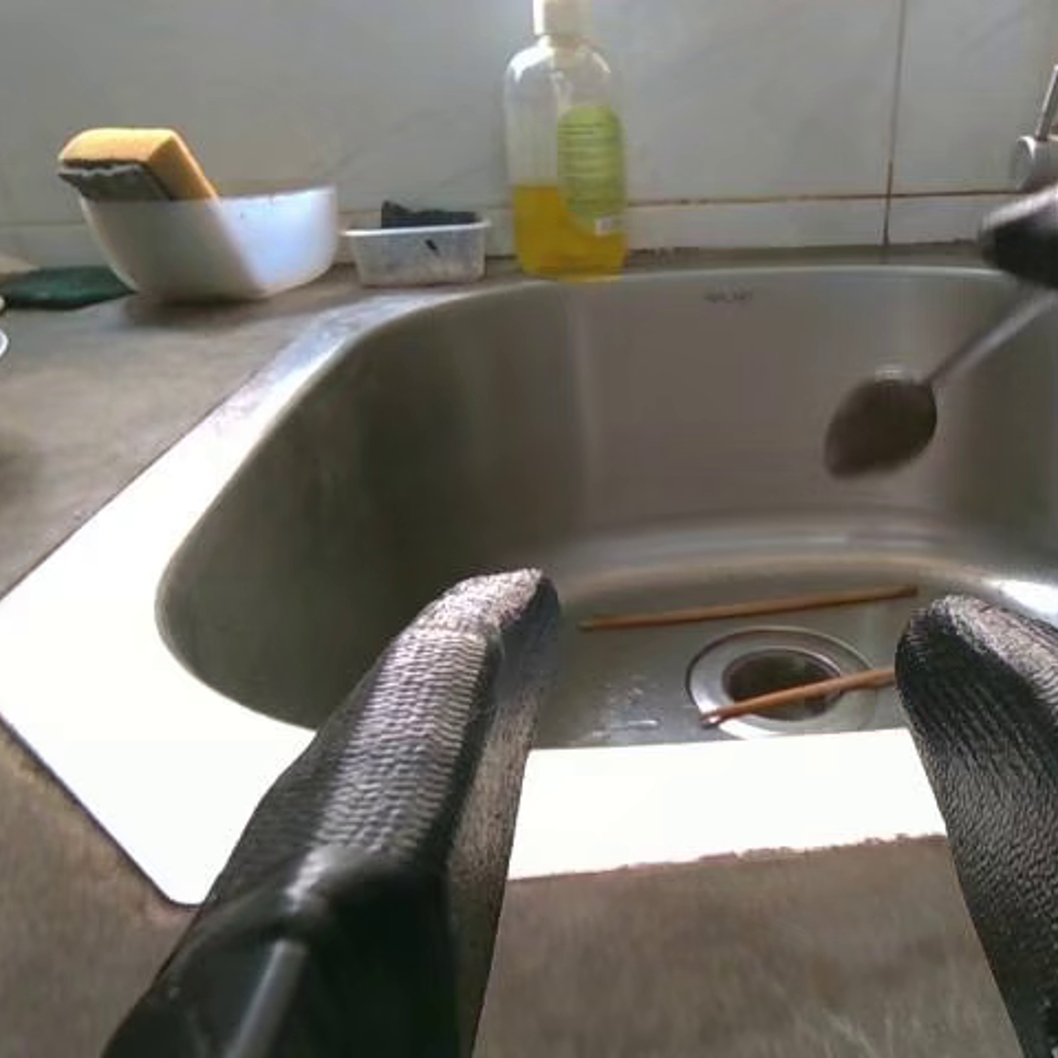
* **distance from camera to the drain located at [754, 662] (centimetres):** 53.4
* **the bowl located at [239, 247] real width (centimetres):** 5.2
